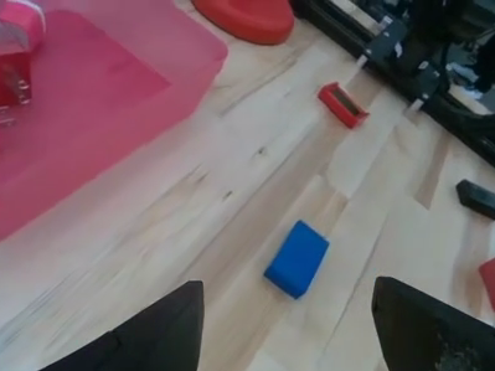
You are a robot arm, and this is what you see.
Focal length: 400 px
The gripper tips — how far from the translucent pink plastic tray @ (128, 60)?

373 millimeters.

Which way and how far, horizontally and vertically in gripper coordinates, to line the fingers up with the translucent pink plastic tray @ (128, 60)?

Left by 141 millimeters, then up by 76 millimeters.

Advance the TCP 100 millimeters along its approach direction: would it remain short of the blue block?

Yes.

